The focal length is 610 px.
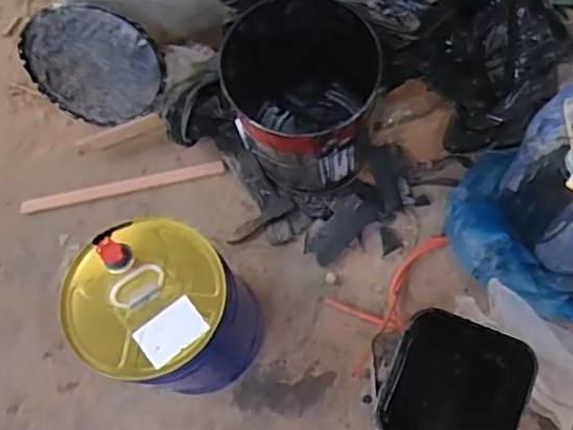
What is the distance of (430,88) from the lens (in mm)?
1360

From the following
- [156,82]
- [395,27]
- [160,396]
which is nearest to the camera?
[395,27]

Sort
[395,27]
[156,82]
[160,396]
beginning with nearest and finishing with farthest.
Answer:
[395,27] → [160,396] → [156,82]

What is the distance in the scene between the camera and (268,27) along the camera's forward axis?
3.984ft

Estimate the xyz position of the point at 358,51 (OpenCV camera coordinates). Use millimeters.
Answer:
(162, -363, 1354)

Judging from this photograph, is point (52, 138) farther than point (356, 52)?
Yes

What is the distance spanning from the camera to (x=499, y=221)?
1.236m

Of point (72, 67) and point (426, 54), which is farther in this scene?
point (72, 67)

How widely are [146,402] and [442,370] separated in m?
0.630

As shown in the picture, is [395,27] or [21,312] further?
[21,312]

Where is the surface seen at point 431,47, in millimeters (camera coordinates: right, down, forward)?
(313, -362, 1298)

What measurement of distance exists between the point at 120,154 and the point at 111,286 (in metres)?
0.534

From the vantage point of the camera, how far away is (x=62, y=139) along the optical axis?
1.513 m

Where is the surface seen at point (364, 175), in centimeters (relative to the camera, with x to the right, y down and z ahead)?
(18.1, -9.0, 138.8)

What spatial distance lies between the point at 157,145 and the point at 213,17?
1.102ft

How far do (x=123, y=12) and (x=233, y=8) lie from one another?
264 millimetres

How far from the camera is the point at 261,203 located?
1.390 meters

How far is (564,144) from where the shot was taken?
99.0cm

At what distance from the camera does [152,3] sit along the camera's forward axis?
144.5 centimetres

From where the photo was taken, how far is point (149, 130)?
4.880 ft

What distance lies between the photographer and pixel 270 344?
130.1cm

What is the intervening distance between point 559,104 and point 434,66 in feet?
1.265

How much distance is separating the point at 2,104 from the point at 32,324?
582 mm
